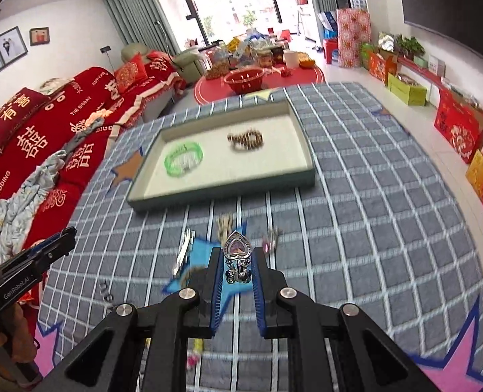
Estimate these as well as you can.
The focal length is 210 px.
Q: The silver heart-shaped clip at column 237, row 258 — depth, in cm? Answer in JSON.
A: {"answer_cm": 12.2}
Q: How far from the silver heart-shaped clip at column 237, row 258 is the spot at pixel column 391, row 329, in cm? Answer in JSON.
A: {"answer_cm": 17.8}
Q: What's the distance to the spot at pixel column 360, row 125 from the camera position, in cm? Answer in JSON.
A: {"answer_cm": 32.8}
